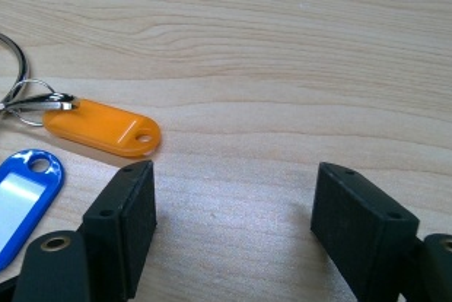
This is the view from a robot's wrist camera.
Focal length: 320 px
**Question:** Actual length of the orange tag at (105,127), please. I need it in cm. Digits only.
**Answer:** 4.6

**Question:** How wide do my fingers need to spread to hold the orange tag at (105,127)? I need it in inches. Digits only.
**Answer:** 0.7

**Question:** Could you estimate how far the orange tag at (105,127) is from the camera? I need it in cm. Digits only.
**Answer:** 12.1

